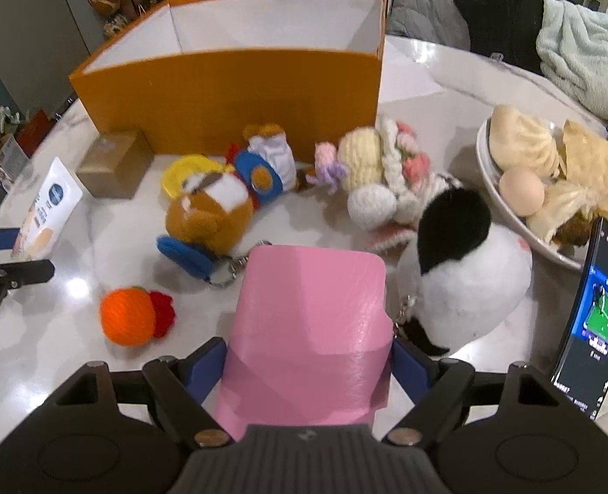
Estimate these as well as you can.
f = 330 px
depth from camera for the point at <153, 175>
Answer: Maybe 30.9 centimetres.
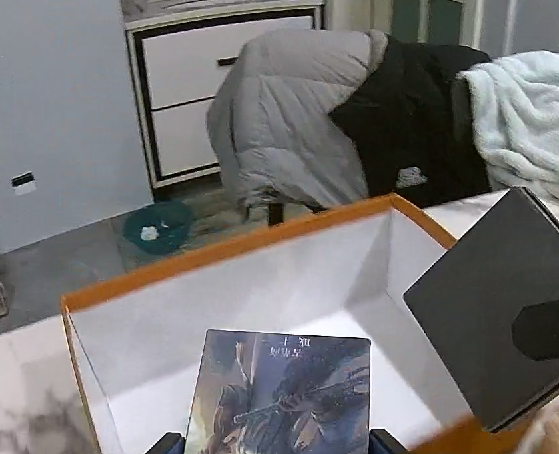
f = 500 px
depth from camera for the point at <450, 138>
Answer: Maybe 73.7 centimetres.
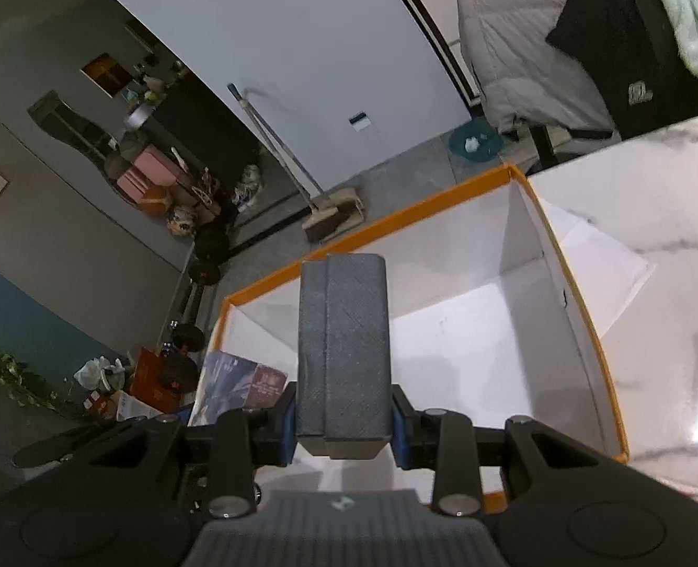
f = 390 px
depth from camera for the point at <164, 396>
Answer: Maybe 180.6 centimetres.
